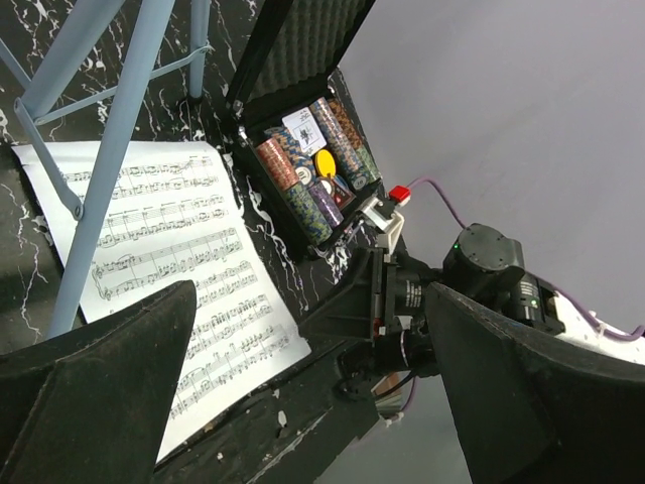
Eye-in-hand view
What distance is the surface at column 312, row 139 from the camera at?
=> Approximately 0.637 m
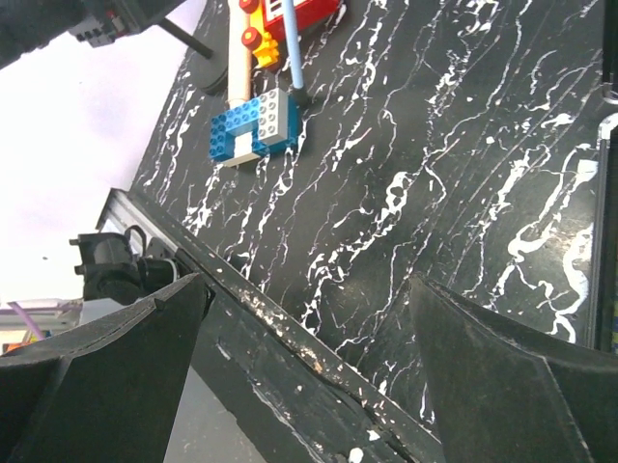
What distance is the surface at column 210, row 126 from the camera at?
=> Approximately 0.616 m
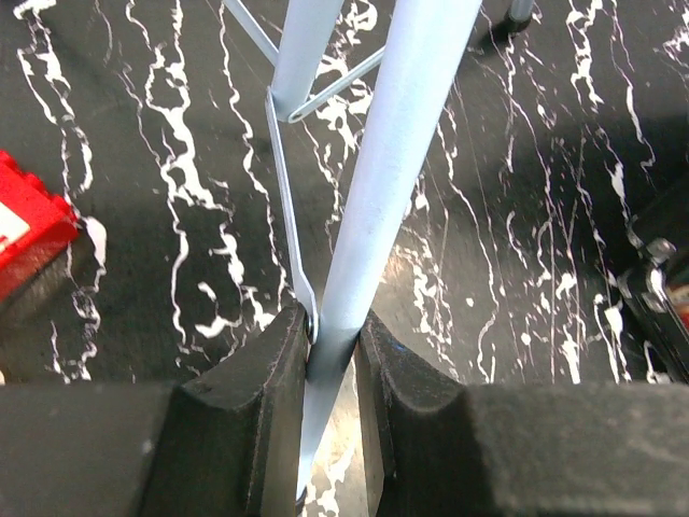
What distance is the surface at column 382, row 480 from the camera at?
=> Approximately 0.065 m
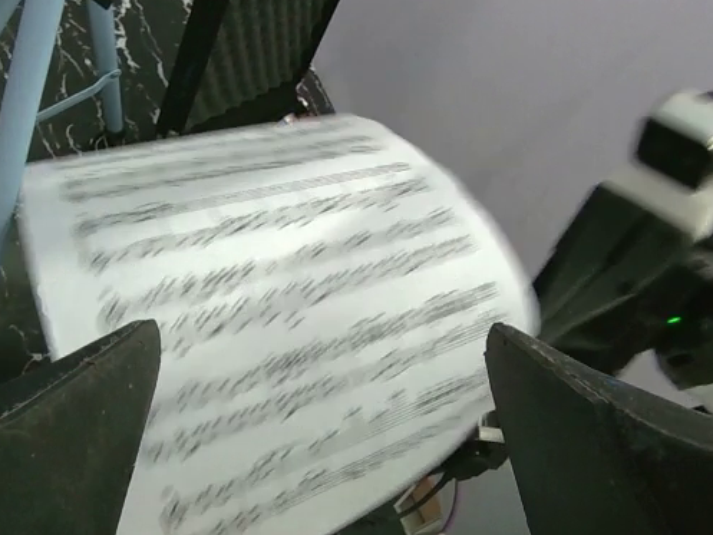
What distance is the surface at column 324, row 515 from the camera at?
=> Approximately 0.240 m
